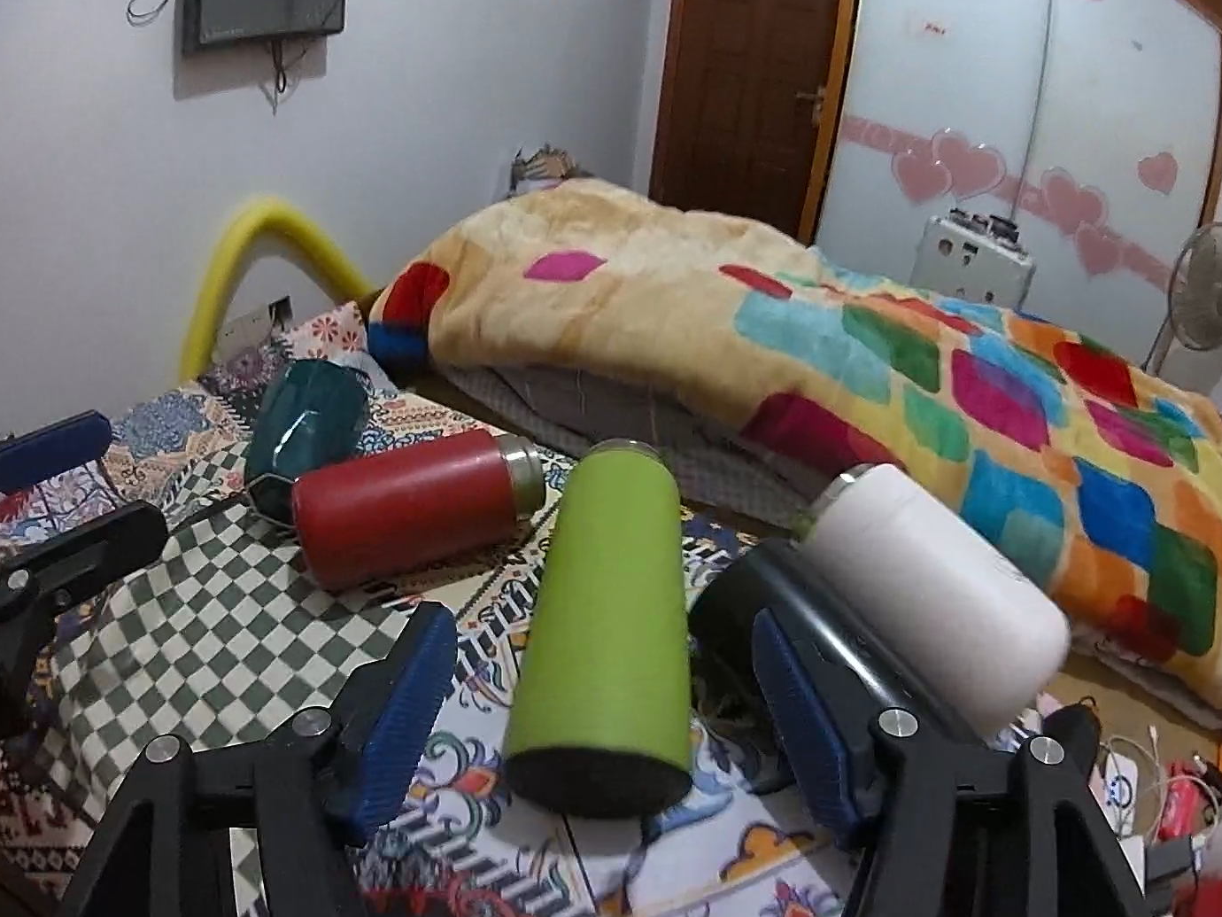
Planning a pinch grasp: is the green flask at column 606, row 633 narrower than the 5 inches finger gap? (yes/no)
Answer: yes
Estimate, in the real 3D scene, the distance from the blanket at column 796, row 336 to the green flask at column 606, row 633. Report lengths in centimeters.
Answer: It's about 43.3 centimeters.
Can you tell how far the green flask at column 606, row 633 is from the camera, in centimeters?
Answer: Its depth is about 18.0 centimeters.
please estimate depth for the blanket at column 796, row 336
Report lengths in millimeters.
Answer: Approximately 515 millimeters.
